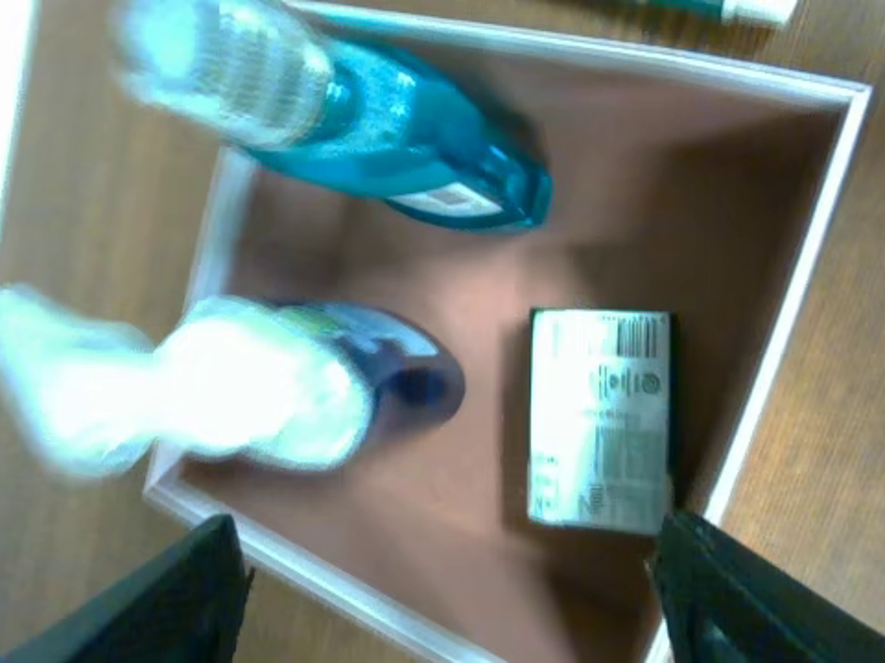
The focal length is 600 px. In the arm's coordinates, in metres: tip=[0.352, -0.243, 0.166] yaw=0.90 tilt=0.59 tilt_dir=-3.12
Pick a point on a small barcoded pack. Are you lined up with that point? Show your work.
Small barcoded pack: pixel (598, 422)
Spot straight below the gripper: (611, 415)
Error right in the image ≈ -0.005 m
Error up in the image ≈ -0.003 m
Image right, in the arm's axes = (cos(yaw), sin(yaw)) = (cos(0.90), sin(0.90)) = (0.622, 0.783)
Image up, in the arm's axes = (-sin(yaw), cos(yaw)) = (-0.783, 0.622)
Move = error right · image right + error up · image up = -0.005 · (0.622, 0.783) + (-0.003) · (-0.783, 0.622) = (-0.001, -0.006) m
New position = tip + move = (0.352, -0.243) + (-0.001, -0.006) = (0.351, -0.249) m
Length of the move = √((-0.001)² + (-0.006)²) = 0.006 m
Lined up (within 0.02 m)? 0.006 < 0.02, so yes
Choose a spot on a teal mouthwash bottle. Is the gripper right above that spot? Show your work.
Teal mouthwash bottle: pixel (401, 137)
Spot straight below the gripper: (611, 415)
Error right in the image ≈ -0.035 m
Error up in the image ≈ 0.082 m
Image right, in the arm's axes = (cos(yaw), sin(yaw)) = (cos(0.90), sin(0.90)) = (0.622, 0.783)
Image up, in the arm's axes = (-sin(yaw), cos(yaw)) = (-0.783, 0.622)
Move = error right · image right + error up · image up = -0.035 · (0.622, 0.783) + 0.082 · (-0.783, 0.622) = (-0.086, 0.024) m
New position = tip + move = (0.352, -0.243) + (-0.086, 0.024) = (0.266, -0.219) m
Length of the move = √((-0.086)² + 0.024²) = 0.089 m
Lined up (within 0.02 m)? 0.089 ≥ 0.02, so no
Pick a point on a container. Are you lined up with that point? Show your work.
Container: pixel (788, 293)
Spot straight below the gripper: (611, 415)
Error right in the image ≈ 0.055 m
Error up in the image ≈ 0.044 m
Image right, in the arm's axes = (cos(yaw), sin(yaw)) = (cos(0.90), sin(0.90)) = (0.622, 0.783)
Image up, in the arm's axes = (-sin(yaw), cos(yaw)) = (-0.783, 0.622)
Move = error right · image right + error up · image up = 0.055 · (0.622, 0.783) + 0.044 · (-0.783, 0.622) = (0.000, 0.070) m
New position = tip + move = (0.352, -0.243) + (0.000, 0.070) = (0.352, -0.173) m
Length of the move = √(0.000² + 0.070²) = 0.070 m
Lined up (within 0.02 m)? 0.070 ≥ 0.02, so no
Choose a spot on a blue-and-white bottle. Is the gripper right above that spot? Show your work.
Blue-and-white bottle: pixel (290, 376)
Spot straight below the gripper: (611, 415)
Error right in the image ≈ -0.085 m
Error up in the image ≈ 0.018 m
Image right, in the arm's axes = (cos(yaw), sin(yaw)) = (cos(0.90), sin(0.90)) = (0.622, 0.783)
Image up, in the arm's axes = (-sin(yaw), cos(yaw)) = (-0.783, 0.622)
Move = error right · image right + error up · image up = -0.085 · (0.622, 0.783) + 0.018 · (-0.783, 0.622) = (-0.067, -0.055) m
New position = tip + move = (0.352, -0.243) + (-0.067, -0.055) = (0.285, -0.298) m
Length of the move = √((-0.067)² + (-0.055)²) = 0.087 m
Lined up (within 0.02 m)? 0.087 ≥ 0.02, so no
